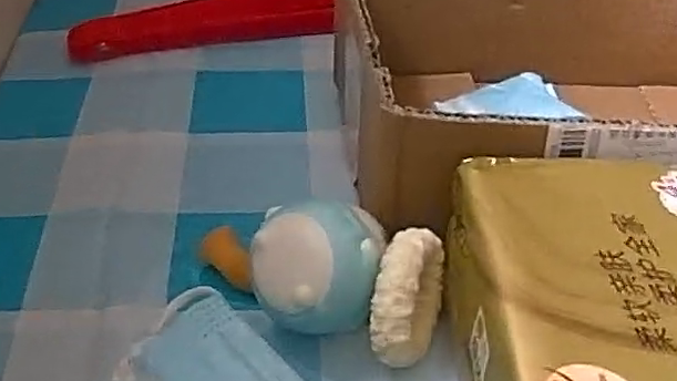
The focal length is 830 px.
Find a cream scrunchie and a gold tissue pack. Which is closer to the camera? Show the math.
Cream scrunchie: pixel (408, 297), depth ~ 25.8 cm
Gold tissue pack: pixel (629, 330), depth ~ 20.8 cm
Depths: 20.8 < 25.8
Closer to the camera: gold tissue pack
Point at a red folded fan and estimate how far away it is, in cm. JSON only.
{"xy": [197, 20], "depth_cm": 44.6}
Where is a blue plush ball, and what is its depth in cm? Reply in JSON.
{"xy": [319, 269], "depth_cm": 26.1}
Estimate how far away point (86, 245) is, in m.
0.328
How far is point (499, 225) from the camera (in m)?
0.243
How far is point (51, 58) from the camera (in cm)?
44.3
